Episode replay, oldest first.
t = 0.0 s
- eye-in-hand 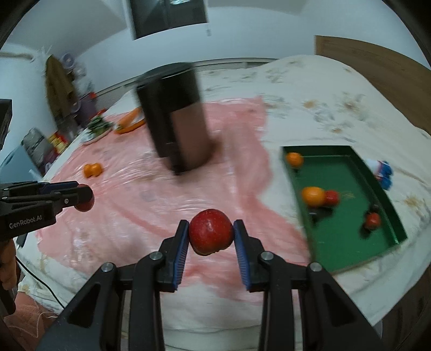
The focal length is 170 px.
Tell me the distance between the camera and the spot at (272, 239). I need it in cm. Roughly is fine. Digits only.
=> 22
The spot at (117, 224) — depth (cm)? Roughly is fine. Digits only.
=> 27
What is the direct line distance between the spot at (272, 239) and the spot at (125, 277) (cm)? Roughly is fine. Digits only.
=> 21
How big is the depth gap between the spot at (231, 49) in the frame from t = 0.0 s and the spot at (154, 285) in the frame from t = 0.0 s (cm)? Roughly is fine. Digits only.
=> 147
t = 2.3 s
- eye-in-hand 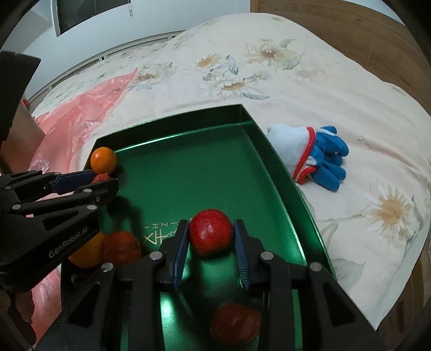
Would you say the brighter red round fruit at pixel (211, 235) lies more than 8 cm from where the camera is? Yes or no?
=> Yes.
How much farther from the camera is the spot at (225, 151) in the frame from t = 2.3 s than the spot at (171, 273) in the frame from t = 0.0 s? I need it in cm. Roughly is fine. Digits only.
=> 13
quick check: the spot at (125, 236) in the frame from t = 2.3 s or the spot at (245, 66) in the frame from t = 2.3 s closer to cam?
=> spot at (125, 236) in the frame from t = 2.3 s
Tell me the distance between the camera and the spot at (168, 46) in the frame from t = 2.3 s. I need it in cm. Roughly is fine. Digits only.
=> 65
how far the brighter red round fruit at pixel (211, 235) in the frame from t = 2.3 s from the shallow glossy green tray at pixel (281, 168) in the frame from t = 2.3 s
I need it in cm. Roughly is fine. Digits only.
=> 9
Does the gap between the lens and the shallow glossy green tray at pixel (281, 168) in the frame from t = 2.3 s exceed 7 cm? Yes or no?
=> Yes.
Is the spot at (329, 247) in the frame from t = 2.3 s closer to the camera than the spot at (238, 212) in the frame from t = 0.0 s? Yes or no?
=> Yes.
